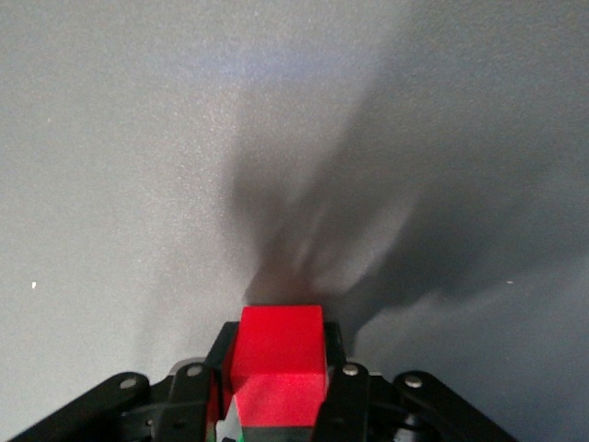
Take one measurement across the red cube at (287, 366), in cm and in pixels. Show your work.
True span ≈ 3.3 cm
Edge pixels: (231, 366), (325, 366)
Span in pixels = 325 - 231 = 94 px
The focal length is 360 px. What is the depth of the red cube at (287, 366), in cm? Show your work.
Distance = focal length · true span / span in pixels = 360 · 3.3 / 94 = 12.6 cm
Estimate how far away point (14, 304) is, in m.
0.175
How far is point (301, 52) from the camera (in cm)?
10.6
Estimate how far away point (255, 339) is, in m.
0.136
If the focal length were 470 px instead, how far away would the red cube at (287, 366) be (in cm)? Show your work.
Distance = focal length · true span / span in pixels = 470 · 3.3 / 94 = 16.5 cm
